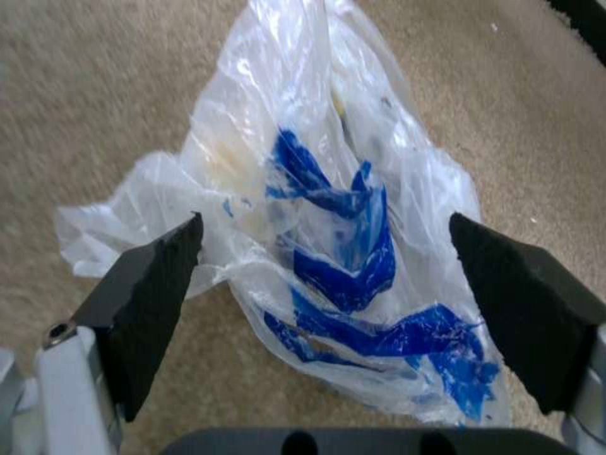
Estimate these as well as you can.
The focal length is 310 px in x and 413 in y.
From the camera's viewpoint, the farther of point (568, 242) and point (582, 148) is point (582, 148).
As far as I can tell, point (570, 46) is 414 mm from the camera.
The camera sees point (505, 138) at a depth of 239 mm.
